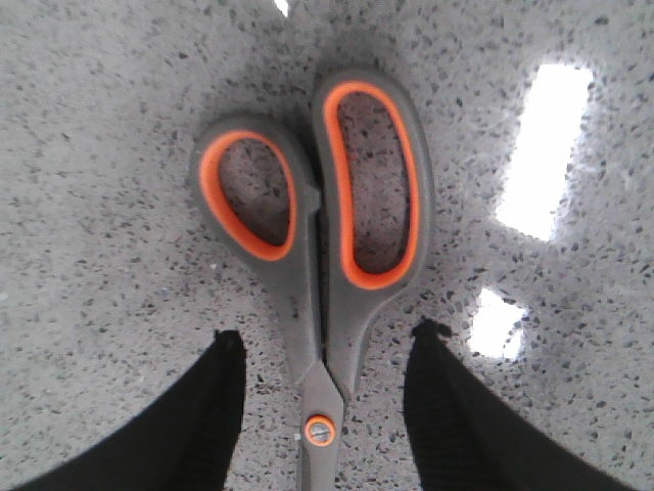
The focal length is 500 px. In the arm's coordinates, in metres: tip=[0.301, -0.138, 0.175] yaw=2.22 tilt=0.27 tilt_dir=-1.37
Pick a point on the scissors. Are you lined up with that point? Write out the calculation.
Scissors: at (325, 352)
Going straight down, the gripper lands at: (356, 299)
Gap right in the picture ≈ -0.010 m
Gap up in the picture ≈ -0.021 m
Picture right, in the arm's axes = (cos(yaw), sin(yaw)) = (cos(2.22), sin(2.22)) = (-0.605, 0.797)
Picture up, in the arm's axes = (-sin(yaw), cos(yaw)) = (-0.797, -0.605)
Move = gap right · picture right + gap up · picture up = -0.010 · (-0.605, 0.797) + (-0.021) · (-0.797, -0.605) = (0.023, 0.005) m
New position = tip + move = (0.301, -0.138) + (0.023, 0.005) = (0.324, -0.133) m
Length of the move = √(0.023² + 0.005²) = 0.024 m
Lined up (within 0.02 m)? 0.024 ≥ 0.02, so no
